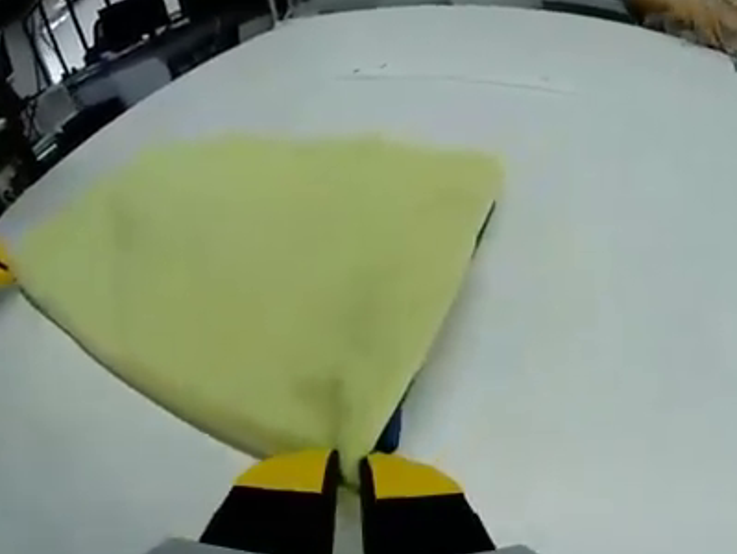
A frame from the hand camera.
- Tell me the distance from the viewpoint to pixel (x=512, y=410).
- 136 millimeters.
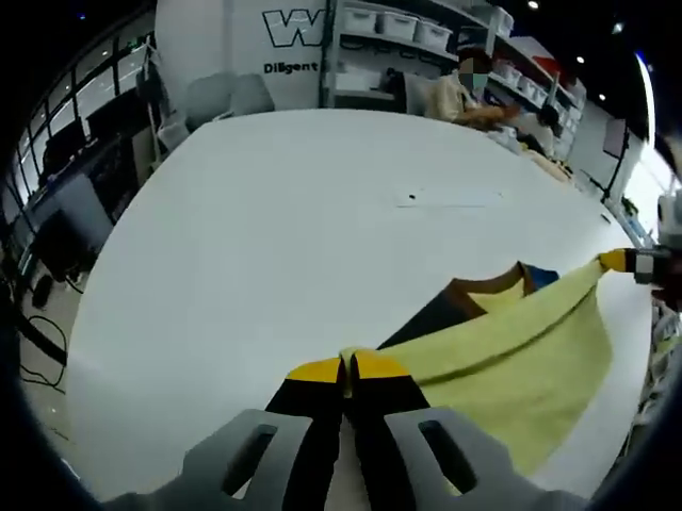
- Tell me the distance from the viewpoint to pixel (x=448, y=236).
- 254 millimeters.
